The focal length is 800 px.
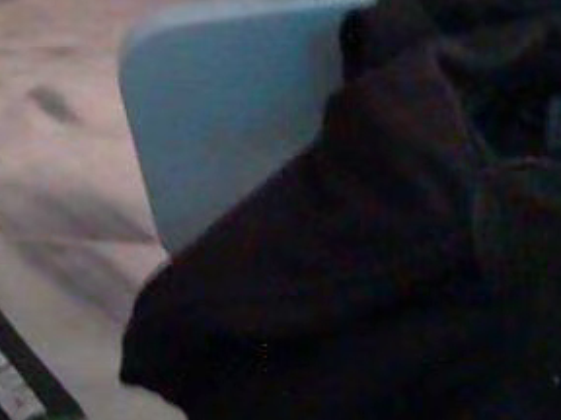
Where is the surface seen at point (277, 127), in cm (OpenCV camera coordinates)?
(-0.2, -4.9, 47.3)

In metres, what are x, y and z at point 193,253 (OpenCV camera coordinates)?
(-0.034, 0.017, 0.308)

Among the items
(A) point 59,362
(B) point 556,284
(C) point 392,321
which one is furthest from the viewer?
(A) point 59,362

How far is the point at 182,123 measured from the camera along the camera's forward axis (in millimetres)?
461

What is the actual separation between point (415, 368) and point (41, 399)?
670mm

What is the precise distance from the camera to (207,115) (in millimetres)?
461

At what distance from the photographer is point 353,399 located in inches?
10.46

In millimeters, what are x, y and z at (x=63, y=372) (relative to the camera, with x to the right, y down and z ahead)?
(-286, 214, 1034)

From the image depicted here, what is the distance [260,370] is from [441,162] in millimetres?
97

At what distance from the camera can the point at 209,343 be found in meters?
0.288

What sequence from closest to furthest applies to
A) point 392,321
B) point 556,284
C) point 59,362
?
1. point 556,284
2. point 392,321
3. point 59,362

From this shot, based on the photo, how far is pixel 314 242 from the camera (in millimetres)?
290

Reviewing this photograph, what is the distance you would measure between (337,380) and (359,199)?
6.4 centimetres

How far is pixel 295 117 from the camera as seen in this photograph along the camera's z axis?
0.471 metres

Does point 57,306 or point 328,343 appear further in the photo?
point 57,306

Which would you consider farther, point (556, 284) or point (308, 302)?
point (308, 302)

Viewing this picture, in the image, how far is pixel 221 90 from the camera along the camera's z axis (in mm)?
455

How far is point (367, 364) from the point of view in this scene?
0.884 feet

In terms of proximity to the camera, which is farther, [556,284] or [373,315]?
[373,315]

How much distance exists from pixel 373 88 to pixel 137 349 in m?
0.134

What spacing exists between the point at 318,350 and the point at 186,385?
0.056 m

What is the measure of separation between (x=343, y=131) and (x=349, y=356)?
0.272 feet

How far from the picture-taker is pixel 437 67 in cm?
31.4
